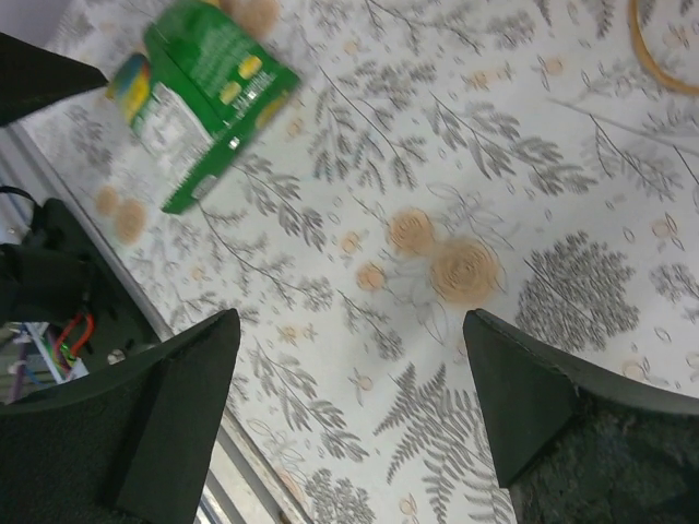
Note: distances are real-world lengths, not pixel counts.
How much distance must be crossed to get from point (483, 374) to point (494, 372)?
0.01 m

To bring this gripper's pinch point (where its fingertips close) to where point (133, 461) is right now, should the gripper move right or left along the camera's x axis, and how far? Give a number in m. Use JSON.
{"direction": "left", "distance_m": 0.040}

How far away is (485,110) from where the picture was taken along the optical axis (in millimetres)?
255

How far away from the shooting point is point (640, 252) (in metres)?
0.21

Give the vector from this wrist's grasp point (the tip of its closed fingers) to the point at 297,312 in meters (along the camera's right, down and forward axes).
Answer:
(-0.037, 0.013, 0.143)

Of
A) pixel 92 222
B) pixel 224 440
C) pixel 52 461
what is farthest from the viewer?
pixel 92 222

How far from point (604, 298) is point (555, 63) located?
0.14 m

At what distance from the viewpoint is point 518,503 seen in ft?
0.34

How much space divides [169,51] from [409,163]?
0.22 metres

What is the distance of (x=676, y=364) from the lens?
0.664 ft

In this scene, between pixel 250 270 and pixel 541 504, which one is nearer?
pixel 541 504

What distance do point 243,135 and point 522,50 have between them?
0.645 feet

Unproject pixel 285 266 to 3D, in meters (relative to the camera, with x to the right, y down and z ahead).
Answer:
(-0.048, 0.000, 0.301)

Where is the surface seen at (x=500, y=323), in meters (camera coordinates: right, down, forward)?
(0.043, 0.017, 0.124)

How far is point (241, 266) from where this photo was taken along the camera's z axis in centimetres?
31.6

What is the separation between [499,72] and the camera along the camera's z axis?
0.25 meters

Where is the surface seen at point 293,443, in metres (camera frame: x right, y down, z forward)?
(-0.040, 0.117, 0.282)

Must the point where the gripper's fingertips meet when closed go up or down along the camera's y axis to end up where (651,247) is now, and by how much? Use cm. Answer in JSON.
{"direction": "up", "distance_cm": 2.8}

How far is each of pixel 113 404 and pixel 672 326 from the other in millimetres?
236

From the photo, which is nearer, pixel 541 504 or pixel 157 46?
pixel 541 504

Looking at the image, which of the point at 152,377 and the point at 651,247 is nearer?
the point at 152,377

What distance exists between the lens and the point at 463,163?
257 mm

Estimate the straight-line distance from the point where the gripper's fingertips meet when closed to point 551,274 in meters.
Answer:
0.14

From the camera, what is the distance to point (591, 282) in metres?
0.22

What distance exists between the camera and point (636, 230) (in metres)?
0.22

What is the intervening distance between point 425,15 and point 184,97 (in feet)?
0.62

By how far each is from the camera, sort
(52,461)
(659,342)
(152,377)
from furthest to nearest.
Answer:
(659,342)
(152,377)
(52,461)
